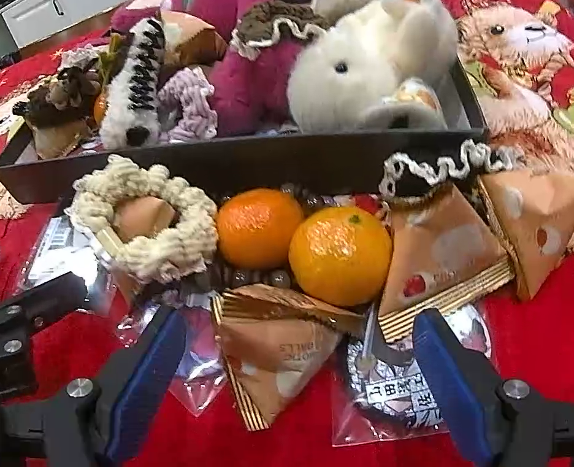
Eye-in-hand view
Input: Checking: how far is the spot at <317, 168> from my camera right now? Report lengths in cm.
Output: About 17.1 cm.
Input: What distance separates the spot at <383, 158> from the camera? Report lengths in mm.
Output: About 161 mm.
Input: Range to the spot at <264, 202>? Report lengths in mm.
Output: About 156 mm.
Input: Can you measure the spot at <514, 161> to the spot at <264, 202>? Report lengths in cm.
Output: About 11.7 cm.
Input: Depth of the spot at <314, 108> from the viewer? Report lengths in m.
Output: About 0.163 m.
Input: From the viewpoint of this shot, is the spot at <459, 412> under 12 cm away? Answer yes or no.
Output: Yes.
